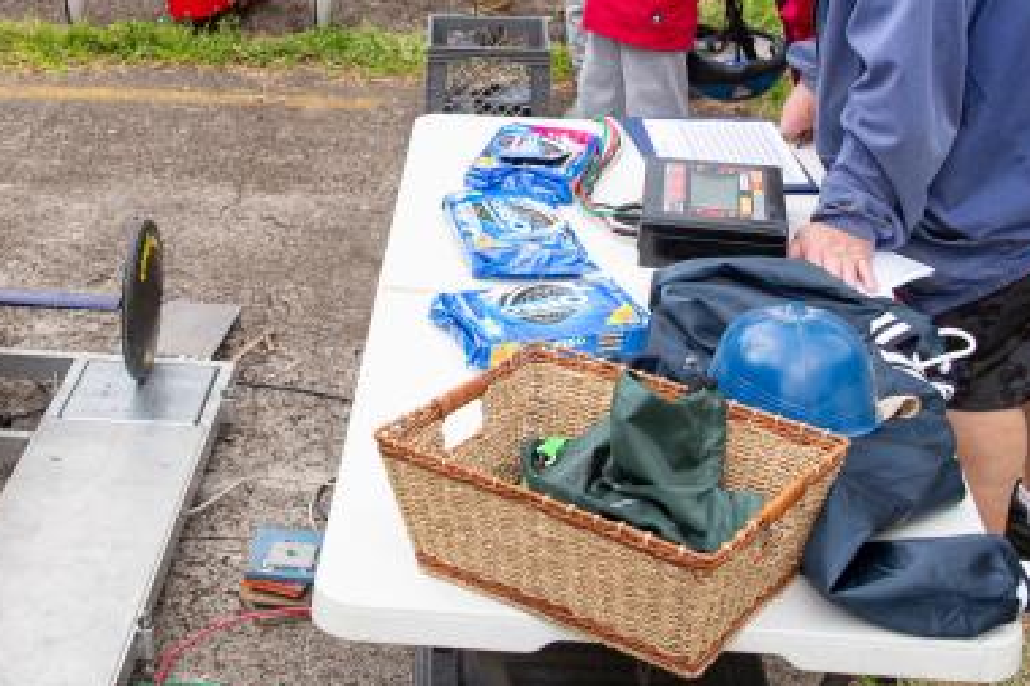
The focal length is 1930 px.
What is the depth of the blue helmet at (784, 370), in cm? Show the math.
Edge pixels: (709, 363), (880, 417)
Actual span ≈ 24.8 cm
Span in pixels = √((880 - 709)² + (417 - 363)²) = 179 px
Depth = focal length · actual span / span in pixels = 1930 · 24.8 / 179 = 267.4 cm
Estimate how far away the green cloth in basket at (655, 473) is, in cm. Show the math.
Edge pixels: (530, 443), (747, 526)
Actual span ≈ 30.0 cm
Span in pixels = √((747 - 530)² + (526 - 443)²) = 232 px
Depth = focal length · actual span / span in pixels = 1930 · 30.0 / 232 = 249.6 cm
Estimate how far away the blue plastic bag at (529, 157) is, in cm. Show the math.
Edge pixels: (482, 149), (603, 171)
Actual span ≈ 25.7 cm
Span in pixels = √((603 - 482)² + (171 - 149)²) = 123 px
Depth = focal length · actual span / span in pixels = 1930 · 25.7 / 123 = 403.3 cm
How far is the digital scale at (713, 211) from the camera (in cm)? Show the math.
Edge pixels: (640, 211), (787, 212)
Actual span ≈ 26.3 cm
Span in pixels = √((787 - 640)² + (212 - 211)²) = 147 px
Depth = focal length · actual span / span in pixels = 1930 · 26.3 / 147 = 345.3 cm
